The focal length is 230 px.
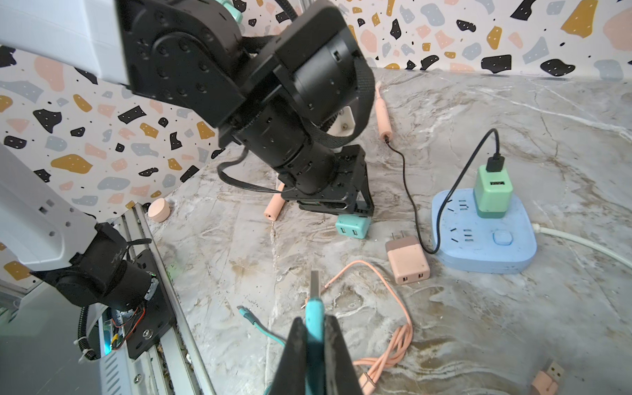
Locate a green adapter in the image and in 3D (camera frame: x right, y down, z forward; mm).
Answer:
(493, 193), at (186, -4, 246)

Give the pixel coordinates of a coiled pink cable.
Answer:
[391, 349]

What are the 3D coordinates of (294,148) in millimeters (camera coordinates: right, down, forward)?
(-19, -40, 208)

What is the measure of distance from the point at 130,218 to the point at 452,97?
31.66 inches

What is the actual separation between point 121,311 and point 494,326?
1.691 ft

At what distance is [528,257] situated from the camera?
0.774 feet

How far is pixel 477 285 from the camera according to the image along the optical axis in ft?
0.86

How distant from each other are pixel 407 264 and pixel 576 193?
228mm

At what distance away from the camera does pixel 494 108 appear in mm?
427

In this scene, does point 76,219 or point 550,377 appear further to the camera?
point 76,219

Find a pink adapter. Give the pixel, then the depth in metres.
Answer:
(408,259), 0.278 metres

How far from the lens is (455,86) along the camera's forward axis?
50.6cm

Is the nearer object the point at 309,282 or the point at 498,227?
the point at 498,227

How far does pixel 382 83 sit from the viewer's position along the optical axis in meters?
0.61

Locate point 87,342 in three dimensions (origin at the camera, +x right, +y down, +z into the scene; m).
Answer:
(-0.371, 0.220, 0.380)

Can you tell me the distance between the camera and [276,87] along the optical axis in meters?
0.18

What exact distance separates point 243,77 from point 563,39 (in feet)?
1.92

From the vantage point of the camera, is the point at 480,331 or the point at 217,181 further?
the point at 217,181

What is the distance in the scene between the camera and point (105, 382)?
0.33 metres

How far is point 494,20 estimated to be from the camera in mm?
467
